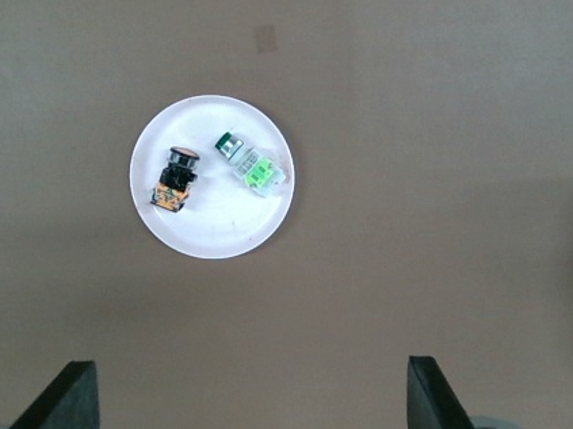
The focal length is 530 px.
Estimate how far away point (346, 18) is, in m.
0.587
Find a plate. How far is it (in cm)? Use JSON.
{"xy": [222, 221], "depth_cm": 61.1}
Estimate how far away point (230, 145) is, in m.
0.577
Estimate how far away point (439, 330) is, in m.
0.620
